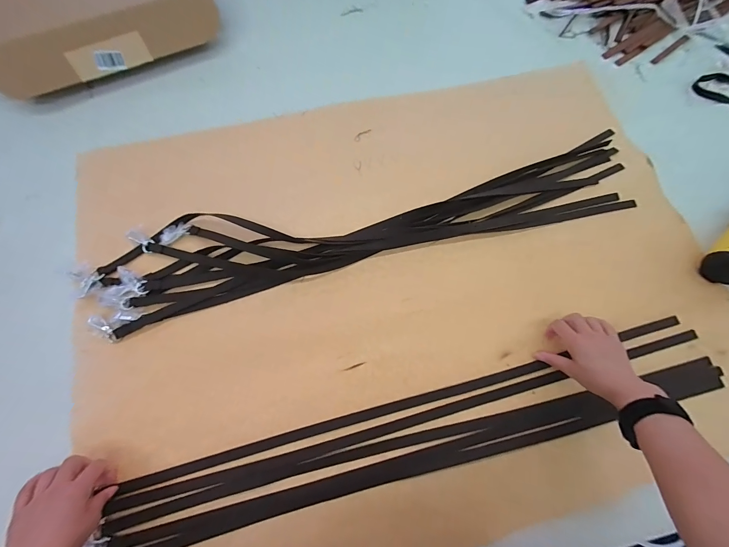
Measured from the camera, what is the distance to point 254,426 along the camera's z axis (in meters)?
0.473

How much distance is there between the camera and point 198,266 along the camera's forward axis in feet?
1.797

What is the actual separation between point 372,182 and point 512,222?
27.8 cm

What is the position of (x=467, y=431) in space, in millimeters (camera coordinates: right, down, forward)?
(156, 237, 478)

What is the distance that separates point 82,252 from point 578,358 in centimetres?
81.6

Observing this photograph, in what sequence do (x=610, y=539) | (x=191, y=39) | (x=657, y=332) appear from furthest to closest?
(x=191, y=39) → (x=657, y=332) → (x=610, y=539)

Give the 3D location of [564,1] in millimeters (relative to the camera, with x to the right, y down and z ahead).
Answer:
(499, -679, 792)

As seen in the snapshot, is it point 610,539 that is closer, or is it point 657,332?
point 610,539

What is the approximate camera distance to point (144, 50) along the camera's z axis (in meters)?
0.656

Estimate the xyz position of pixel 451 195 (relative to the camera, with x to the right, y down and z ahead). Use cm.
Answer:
(17.1, -15.2, 62.1)

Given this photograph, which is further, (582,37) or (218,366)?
(582,37)

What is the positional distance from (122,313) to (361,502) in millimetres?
467

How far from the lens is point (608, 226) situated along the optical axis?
0.605 m

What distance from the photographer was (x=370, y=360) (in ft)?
1.664

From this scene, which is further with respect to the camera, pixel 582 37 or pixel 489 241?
pixel 582 37

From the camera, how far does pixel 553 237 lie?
0.597 metres

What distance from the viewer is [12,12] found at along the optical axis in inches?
23.73

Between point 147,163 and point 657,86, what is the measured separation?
1.077m

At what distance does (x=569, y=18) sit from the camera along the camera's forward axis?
2.524 feet

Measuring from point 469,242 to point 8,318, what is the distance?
0.830m

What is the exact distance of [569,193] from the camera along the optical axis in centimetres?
61.6

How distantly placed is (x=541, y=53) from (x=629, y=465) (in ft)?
2.962

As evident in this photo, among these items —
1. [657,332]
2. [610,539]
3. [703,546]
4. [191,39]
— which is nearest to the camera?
[703,546]
